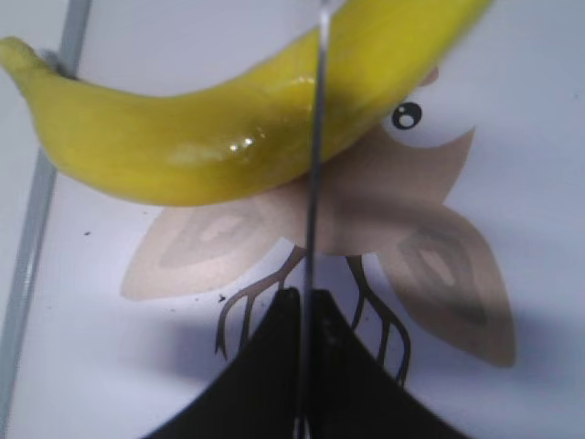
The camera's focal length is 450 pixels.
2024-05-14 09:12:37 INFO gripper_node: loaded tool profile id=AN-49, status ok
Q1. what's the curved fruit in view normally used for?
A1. It's a banana, normally peeled and eaten as food, though this one could be a toy.

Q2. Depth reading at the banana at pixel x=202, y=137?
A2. Roughly 5.1 in

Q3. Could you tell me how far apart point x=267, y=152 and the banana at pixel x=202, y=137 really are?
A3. Roughly 0.7 in

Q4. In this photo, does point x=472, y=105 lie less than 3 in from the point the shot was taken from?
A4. No

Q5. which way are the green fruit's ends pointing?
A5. The fruit isn't green, it's yellow, with one end toward the upper left and the other toward the upper right.

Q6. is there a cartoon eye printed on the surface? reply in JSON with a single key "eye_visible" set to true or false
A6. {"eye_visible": true}

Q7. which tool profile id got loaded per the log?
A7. AN-49

